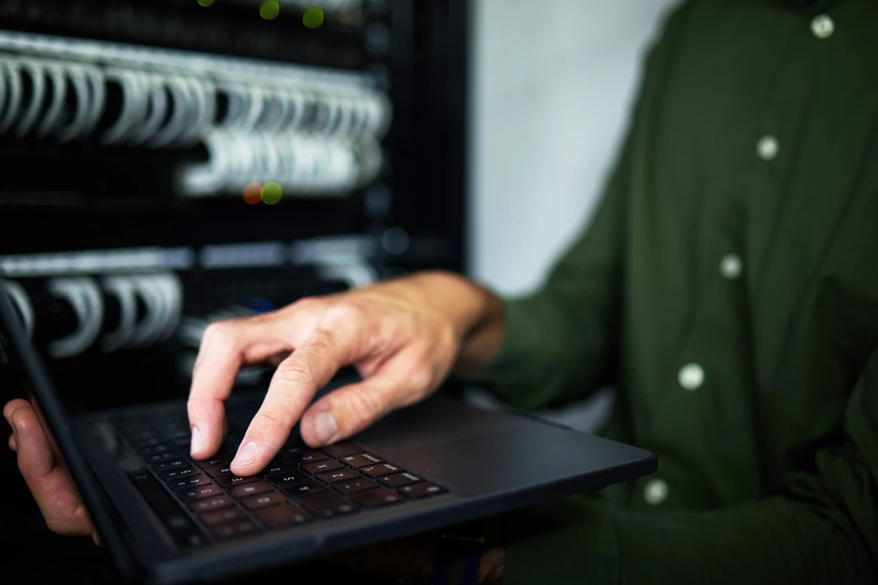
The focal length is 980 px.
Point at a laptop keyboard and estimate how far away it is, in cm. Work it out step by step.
Position in the image: (262, 492)
Opposite edges: (125, 468), (443, 492)
Span in pixels = √((443 - 125)² + (492 - 468)²) = 319 px
Actual span ≈ 11.8 cm
Depth = focal length × actual span / span in pixels = 980 × 11.8 / 319 = 36.3 cm
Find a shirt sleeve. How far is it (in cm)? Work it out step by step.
Position in the image: (565, 320)
Opposite edges: (519, 406), (621, 173)
Span in pixels = √((621 - 519)² + (406 - 173)²) = 254 px
Actual span ≈ 16.5 cm
Depth = focal length × actual span / span in pixels = 980 × 16.5 / 254 = 63.7 cm
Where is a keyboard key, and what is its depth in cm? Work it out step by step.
Position in the image: (327, 504)
Opposite edges: (299, 502), (356, 507)
Span in pixels = √((356 - 299)² + (507 - 502)²) = 57 px
Actual span ≈ 2.0 cm
Depth = focal length × actual span / span in pixels = 980 × 2.0 / 57 = 34.4 cm
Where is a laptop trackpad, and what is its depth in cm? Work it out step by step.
Position in the image: (436, 425)
Opposite edges: (354, 439), (531, 421)
Span in pixels = √((531 - 354)² + (439 - 421)²) = 178 px
Actual span ≈ 8.0 cm
Depth = focal length × actual span / span in pixels = 980 × 8.0 / 178 = 44.0 cm
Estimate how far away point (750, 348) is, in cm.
54.9
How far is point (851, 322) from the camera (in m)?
0.491
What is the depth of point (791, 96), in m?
0.542
